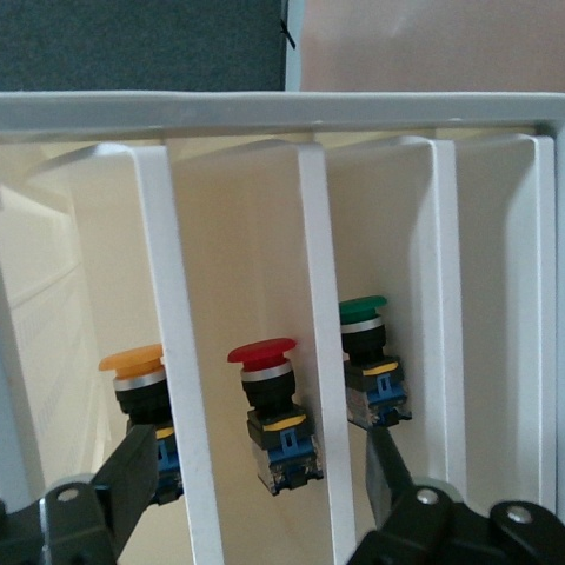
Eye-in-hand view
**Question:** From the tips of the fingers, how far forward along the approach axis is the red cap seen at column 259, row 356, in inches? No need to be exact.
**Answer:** 3

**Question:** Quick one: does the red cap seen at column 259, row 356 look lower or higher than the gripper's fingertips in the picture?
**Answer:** higher

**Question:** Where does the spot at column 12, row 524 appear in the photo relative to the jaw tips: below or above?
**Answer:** below

